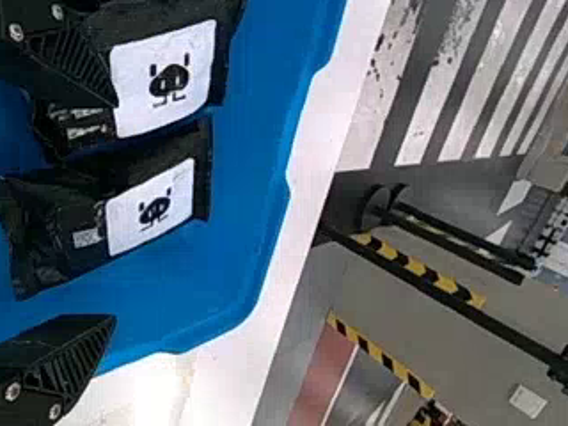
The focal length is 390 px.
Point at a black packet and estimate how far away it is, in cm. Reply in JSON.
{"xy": [55, 205], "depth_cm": 19.0}
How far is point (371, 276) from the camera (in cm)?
246.8
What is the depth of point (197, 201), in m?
0.283
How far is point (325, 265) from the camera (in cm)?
235.2
